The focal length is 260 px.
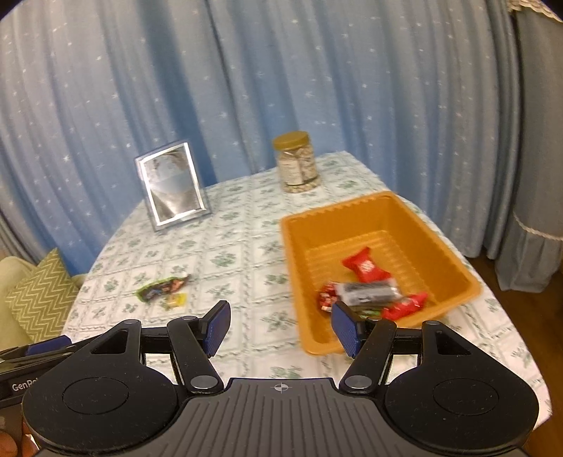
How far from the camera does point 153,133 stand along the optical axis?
31.25 inches

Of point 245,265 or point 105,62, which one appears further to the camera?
point 105,62

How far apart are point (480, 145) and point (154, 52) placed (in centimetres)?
138.2

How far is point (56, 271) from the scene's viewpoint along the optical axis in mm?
804

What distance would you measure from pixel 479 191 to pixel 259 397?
4.606 ft

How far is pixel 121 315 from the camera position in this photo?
17.57 inches

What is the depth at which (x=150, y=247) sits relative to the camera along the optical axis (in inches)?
24.57

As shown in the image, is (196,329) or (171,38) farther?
(171,38)

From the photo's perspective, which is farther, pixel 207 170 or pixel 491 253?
pixel 491 253

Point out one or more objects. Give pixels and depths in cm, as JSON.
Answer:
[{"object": "green snack packet", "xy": [159, 289], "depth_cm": 45.6}, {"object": "red packet", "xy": [366, 268], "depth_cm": 36.3}, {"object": "orange tray", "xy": [404, 218], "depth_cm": 39.3}, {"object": "dark bar", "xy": [369, 292], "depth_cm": 32.7}, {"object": "gold-lidded jar", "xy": [297, 162], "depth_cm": 62.3}, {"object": "small yellow candy", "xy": [175, 298], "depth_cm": 44.8}]

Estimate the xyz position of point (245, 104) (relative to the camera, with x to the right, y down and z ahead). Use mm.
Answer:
(-114, -450, 763)

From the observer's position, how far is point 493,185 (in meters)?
0.96

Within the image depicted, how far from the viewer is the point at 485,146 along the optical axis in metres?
0.87

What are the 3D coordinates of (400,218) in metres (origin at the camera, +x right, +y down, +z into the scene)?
(0.200, -0.041, 0.407)

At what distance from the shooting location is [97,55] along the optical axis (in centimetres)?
57.8

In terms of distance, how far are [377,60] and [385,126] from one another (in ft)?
0.88

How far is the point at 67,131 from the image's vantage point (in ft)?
2.34

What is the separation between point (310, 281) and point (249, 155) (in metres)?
0.60
